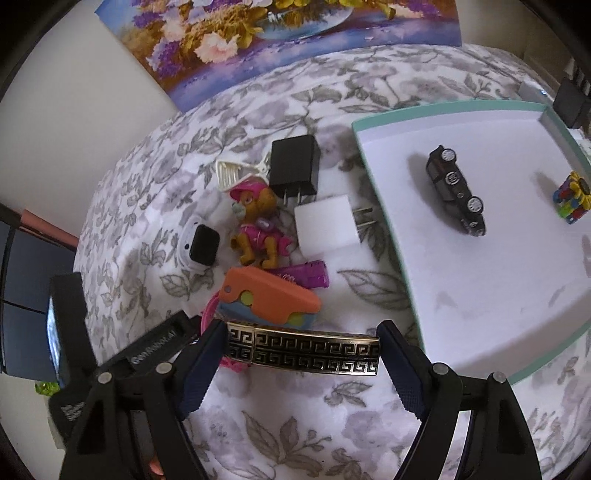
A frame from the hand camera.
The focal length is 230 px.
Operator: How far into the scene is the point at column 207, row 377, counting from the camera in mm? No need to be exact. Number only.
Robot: 82
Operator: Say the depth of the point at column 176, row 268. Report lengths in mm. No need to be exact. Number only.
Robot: 236
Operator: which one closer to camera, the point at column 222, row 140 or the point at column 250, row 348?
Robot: point at column 250, row 348
